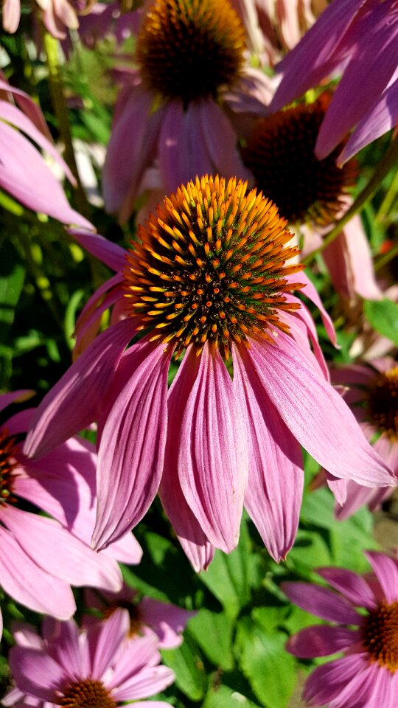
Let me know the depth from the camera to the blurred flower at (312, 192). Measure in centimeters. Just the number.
20.6
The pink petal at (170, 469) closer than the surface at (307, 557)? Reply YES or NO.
YES.
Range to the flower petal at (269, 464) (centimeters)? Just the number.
14.4
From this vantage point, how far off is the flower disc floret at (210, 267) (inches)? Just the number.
6.1
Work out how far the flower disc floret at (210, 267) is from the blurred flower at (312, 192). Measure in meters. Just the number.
0.064
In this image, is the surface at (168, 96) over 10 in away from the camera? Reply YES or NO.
NO.
